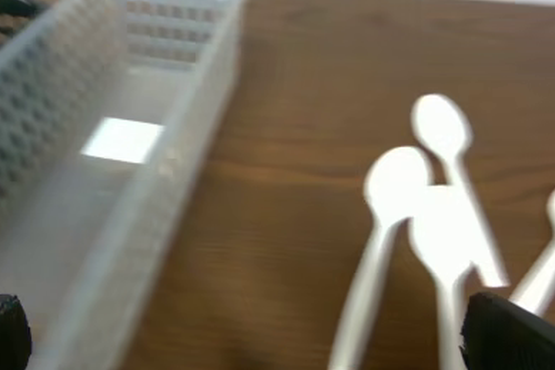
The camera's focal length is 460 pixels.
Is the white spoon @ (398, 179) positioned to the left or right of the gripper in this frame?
right

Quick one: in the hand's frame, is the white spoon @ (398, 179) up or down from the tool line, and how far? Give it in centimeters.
7.5 down

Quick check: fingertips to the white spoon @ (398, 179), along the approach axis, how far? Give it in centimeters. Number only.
22.1

